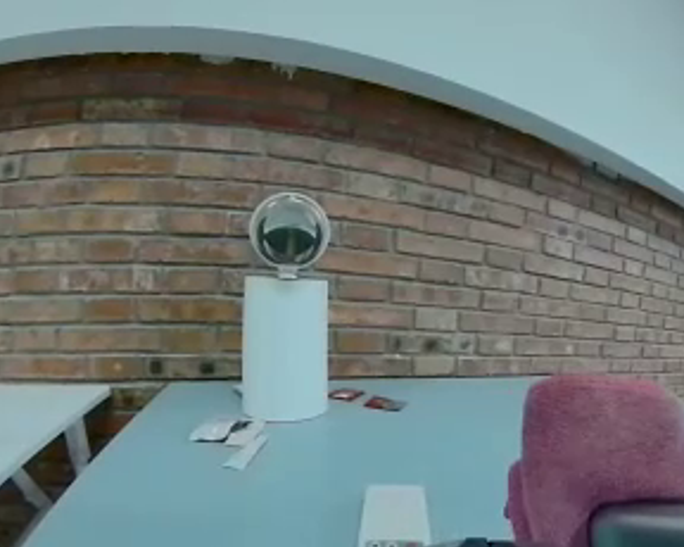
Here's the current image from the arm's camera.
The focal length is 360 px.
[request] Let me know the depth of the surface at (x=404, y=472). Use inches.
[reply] Roughly 14.4 in.
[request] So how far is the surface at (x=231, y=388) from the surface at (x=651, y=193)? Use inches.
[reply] My estimate is 55.2 in.
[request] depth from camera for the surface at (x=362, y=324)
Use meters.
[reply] It's 0.817 m away.
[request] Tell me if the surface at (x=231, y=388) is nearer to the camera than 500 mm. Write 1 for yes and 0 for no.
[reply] 0
